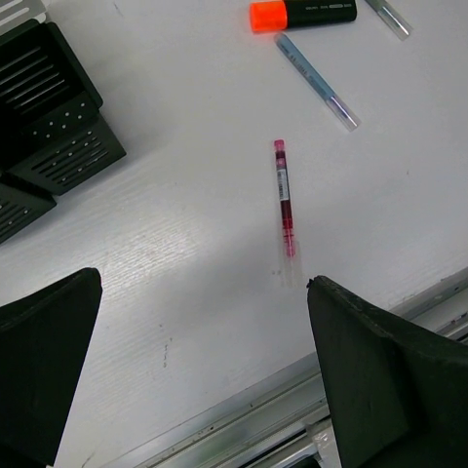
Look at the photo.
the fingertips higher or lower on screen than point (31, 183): lower
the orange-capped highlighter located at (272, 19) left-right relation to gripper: right
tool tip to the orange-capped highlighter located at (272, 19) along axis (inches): 12.3
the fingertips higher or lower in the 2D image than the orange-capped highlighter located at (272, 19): lower
